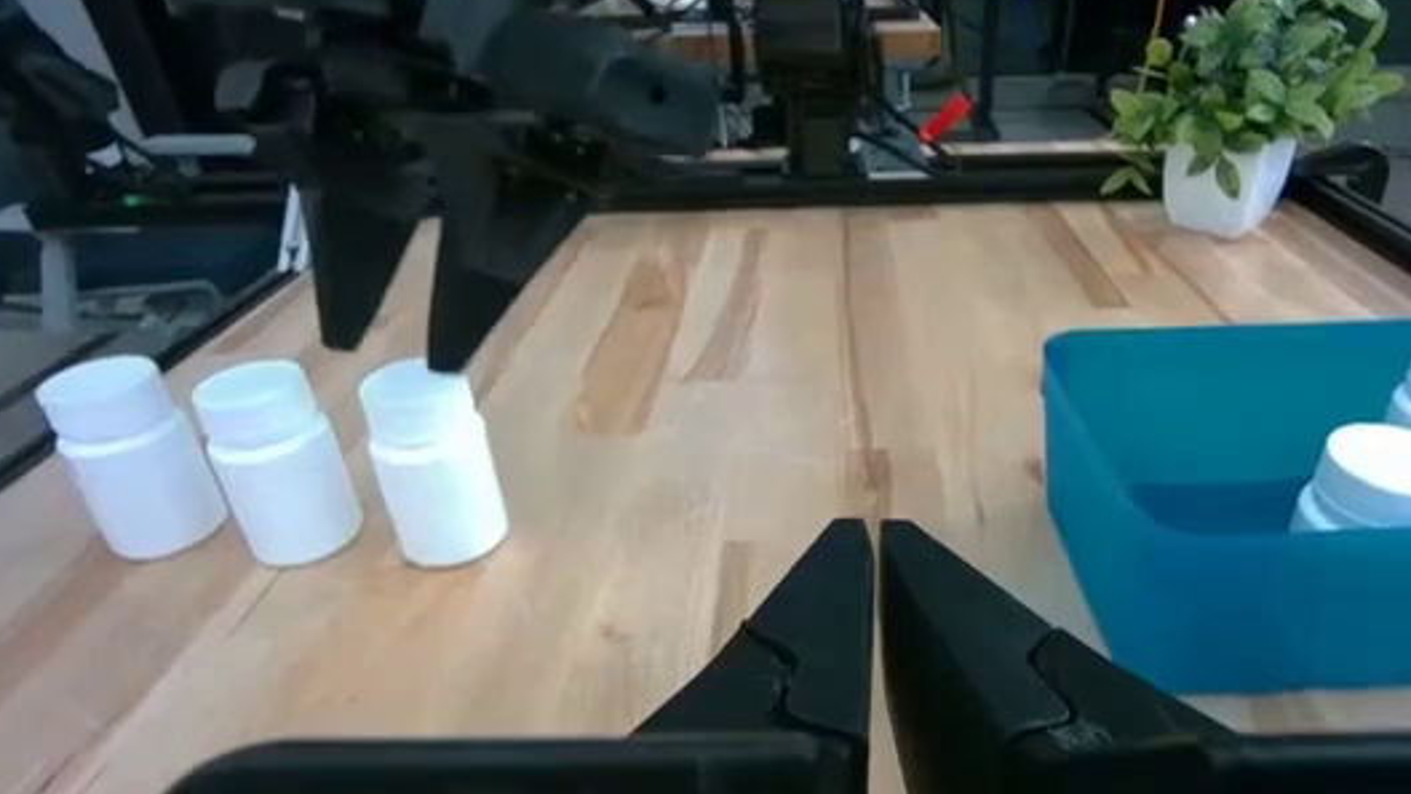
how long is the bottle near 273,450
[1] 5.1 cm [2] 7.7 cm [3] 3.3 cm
2
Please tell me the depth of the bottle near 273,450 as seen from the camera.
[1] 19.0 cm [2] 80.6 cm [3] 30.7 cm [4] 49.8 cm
3
